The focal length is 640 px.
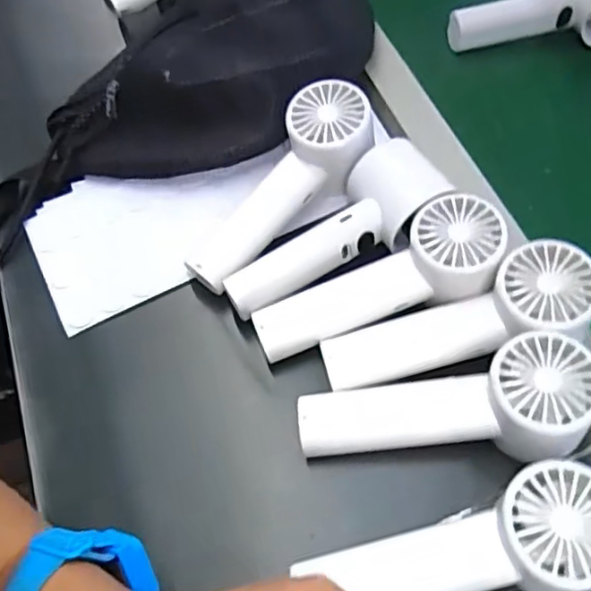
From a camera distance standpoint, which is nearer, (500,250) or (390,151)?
(500,250)

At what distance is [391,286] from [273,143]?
0.461ft

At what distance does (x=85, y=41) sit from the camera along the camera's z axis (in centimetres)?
80.1

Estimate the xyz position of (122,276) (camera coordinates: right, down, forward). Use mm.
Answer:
(-112, -13, 421)

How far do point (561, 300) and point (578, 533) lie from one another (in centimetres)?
11.7

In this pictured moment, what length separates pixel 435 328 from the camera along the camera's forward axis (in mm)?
372

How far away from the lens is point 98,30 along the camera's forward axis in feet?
2.61

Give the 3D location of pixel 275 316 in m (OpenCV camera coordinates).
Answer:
(-0.012, 0.012, 0.388)

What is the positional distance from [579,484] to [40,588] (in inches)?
8.98

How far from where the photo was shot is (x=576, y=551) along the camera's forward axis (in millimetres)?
282

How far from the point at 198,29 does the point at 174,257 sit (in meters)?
0.18

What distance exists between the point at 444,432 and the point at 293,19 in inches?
12.80

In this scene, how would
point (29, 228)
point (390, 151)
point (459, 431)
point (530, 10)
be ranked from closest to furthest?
point (459, 431)
point (390, 151)
point (29, 228)
point (530, 10)

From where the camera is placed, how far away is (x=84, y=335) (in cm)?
41.4

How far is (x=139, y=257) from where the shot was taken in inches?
16.73

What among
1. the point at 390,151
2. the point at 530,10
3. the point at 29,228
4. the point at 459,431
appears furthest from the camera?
the point at 530,10

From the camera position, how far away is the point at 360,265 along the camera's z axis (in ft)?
1.30

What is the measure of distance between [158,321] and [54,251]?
3.54 inches

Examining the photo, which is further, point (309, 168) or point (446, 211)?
point (309, 168)

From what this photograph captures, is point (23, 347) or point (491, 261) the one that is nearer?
point (491, 261)

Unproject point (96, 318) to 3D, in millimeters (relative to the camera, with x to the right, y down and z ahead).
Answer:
(-126, 14, 411)

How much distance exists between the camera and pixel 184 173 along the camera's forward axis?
456 millimetres

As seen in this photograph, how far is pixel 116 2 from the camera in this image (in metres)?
0.55
